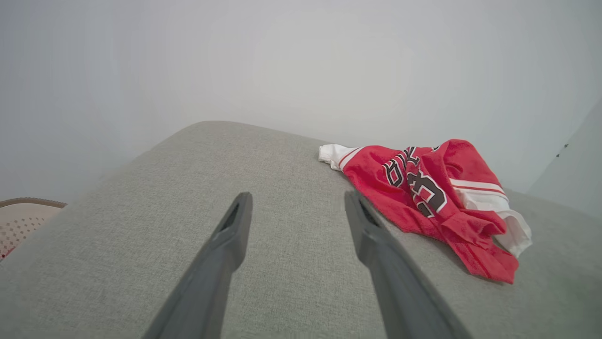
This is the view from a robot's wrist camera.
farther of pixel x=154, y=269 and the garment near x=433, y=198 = garment near x=433, y=198
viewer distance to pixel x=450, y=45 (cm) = 56.6
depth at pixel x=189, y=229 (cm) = 26.0
